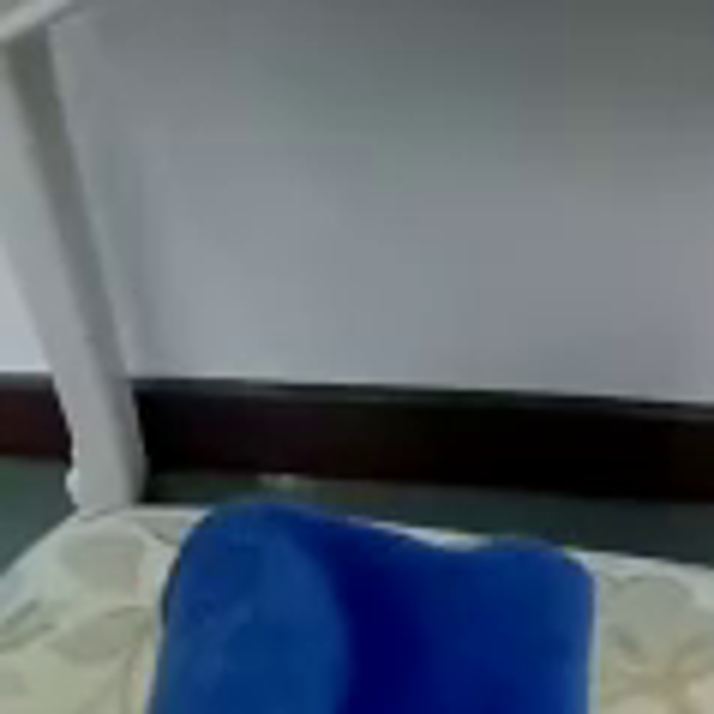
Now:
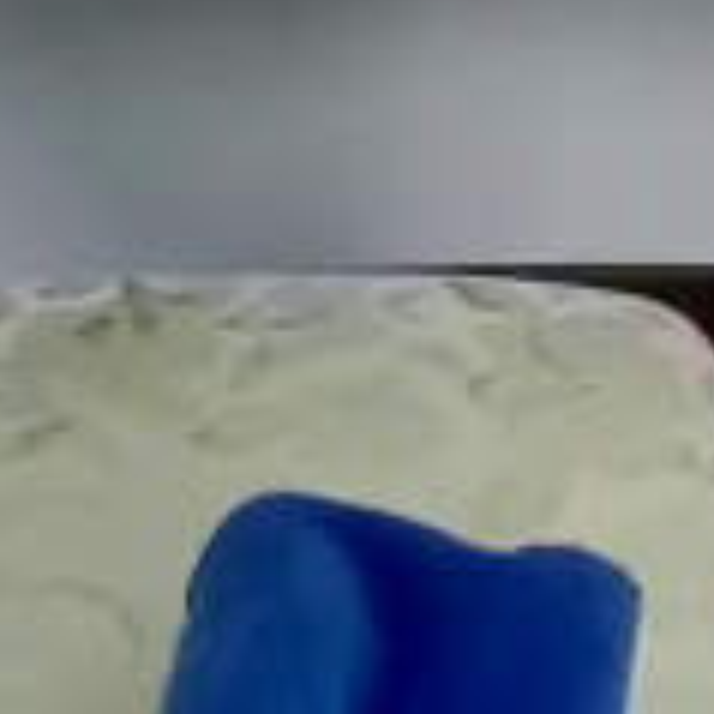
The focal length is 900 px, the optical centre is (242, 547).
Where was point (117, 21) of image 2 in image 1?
[485, 107]
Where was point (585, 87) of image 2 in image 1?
out of view
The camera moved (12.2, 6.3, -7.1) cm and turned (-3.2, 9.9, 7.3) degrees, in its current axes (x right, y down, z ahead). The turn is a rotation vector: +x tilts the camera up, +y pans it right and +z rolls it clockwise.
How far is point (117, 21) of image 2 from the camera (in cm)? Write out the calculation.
Match in image 1: (485, 107)
Lens distortion: too large to triangulate
Depth by eye ≈ 63.7 cm
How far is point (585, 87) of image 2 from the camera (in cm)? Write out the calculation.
Match in image 1: out of view, so can't triangulate
Depth by eye ≈ 66.6 cm
